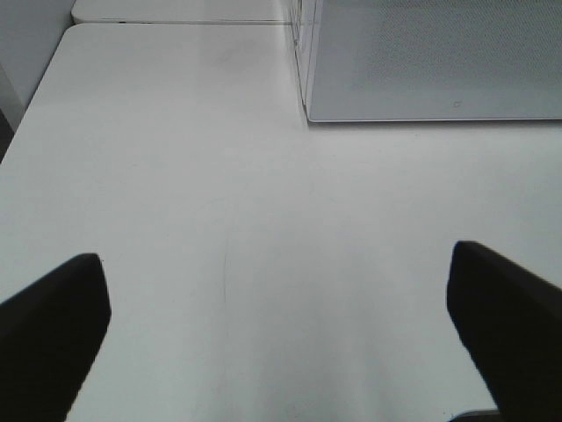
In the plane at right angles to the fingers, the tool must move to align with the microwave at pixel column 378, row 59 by eleven centimetres to the right and four centimetres up.
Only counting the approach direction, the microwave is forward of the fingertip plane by forty centimetres.
